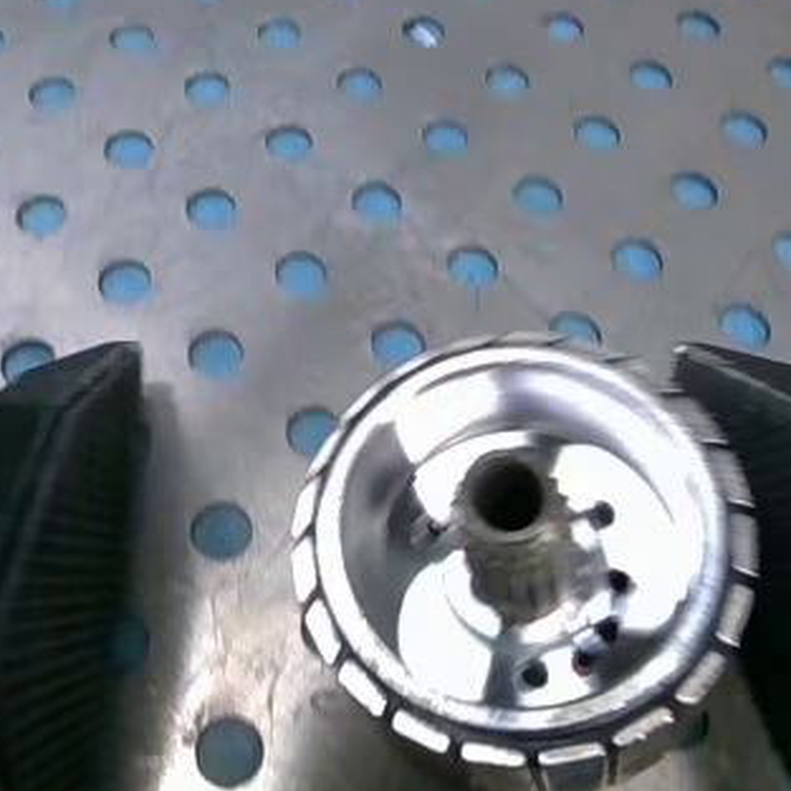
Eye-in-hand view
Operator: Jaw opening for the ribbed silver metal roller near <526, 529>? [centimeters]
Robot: Maybe 3.6 centimeters.
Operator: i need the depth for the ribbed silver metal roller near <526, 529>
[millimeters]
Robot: 85 millimeters, roughly.
